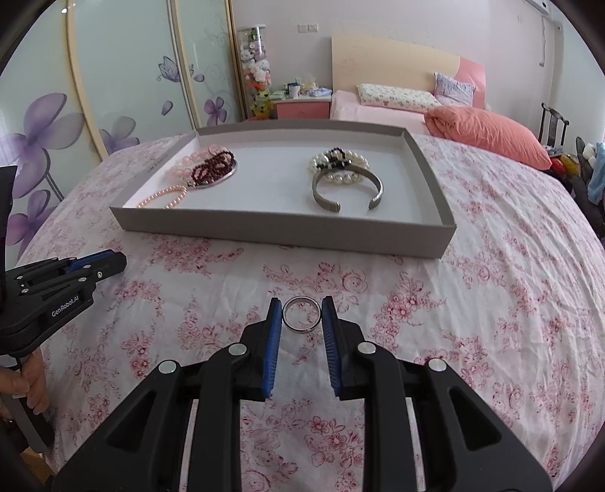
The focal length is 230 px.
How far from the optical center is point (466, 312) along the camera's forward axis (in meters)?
0.13

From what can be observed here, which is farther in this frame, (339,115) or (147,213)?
(339,115)

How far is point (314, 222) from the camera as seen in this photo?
15.4 cm

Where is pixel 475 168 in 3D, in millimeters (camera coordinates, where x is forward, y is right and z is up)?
(259, 255, 113)

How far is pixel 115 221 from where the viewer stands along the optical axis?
22.7 cm

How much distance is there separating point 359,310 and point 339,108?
5.233 ft

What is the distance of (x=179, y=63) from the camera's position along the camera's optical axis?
981mm

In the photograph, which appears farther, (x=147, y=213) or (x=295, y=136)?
(x=295, y=136)

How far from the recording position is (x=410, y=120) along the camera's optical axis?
1226mm

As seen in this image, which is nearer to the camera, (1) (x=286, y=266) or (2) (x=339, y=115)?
(1) (x=286, y=266)

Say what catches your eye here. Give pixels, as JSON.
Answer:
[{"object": "silver ring", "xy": [301, 315]}, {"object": "metal cuff bangle", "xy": [346, 189]}]

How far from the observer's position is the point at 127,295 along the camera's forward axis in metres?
0.15

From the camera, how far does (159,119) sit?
100.5cm

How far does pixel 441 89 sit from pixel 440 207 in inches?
82.84

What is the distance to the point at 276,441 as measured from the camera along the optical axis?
90 millimetres

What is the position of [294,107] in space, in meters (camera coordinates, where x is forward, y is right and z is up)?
(1.665, -0.059, 1.127)

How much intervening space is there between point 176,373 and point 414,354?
0.408 ft

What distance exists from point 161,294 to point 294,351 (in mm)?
112
